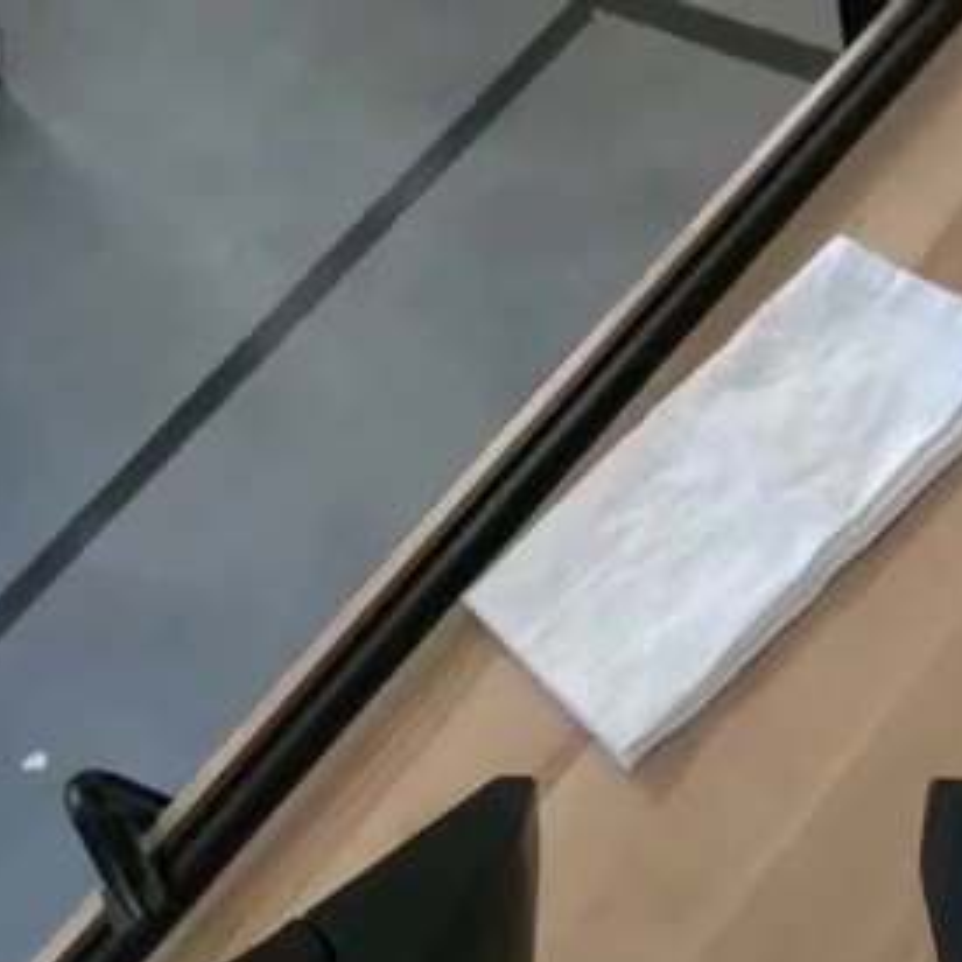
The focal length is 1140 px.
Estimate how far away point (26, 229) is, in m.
2.292
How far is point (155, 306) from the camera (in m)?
2.057
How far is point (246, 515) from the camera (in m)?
1.754
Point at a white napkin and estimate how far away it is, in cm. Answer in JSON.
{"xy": [795, 442], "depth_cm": 47.4}
